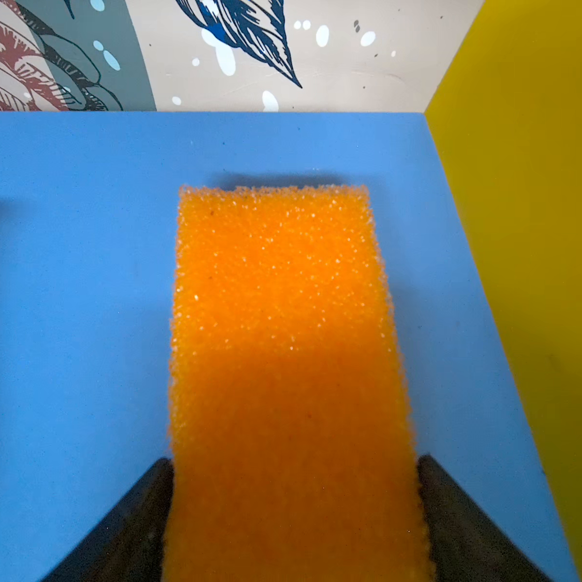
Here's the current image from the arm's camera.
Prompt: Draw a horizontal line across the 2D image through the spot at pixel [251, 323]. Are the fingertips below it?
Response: Yes.

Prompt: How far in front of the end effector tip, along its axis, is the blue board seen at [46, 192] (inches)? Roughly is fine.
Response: 3 inches along the approach axis.

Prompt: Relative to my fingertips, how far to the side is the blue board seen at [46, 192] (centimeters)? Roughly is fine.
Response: Maybe 10 centimeters to the left.

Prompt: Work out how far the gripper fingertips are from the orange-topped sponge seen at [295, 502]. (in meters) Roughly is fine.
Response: The gap is 0.01 meters.

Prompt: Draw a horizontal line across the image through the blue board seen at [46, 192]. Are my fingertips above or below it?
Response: The fingertips appear below the blue board seen at [46, 192] in the image.

